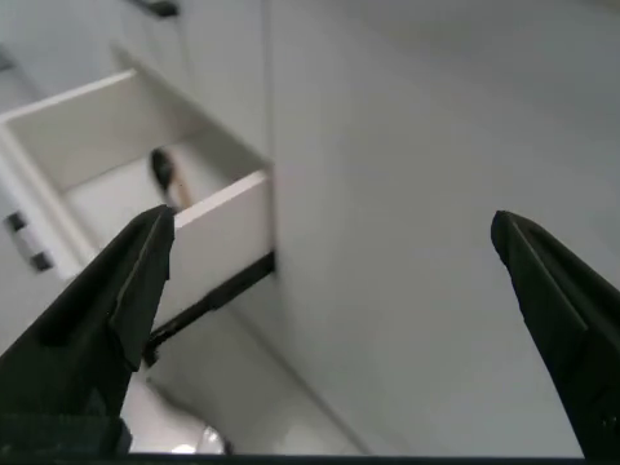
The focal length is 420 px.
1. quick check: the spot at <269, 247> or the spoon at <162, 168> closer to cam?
spot at <269, 247>
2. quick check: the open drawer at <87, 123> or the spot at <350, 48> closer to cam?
spot at <350, 48>
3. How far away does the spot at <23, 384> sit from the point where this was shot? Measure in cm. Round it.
7
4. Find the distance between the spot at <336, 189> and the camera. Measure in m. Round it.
0.39
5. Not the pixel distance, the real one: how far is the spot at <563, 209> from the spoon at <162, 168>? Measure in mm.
569
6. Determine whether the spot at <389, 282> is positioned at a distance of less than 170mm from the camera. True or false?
False.
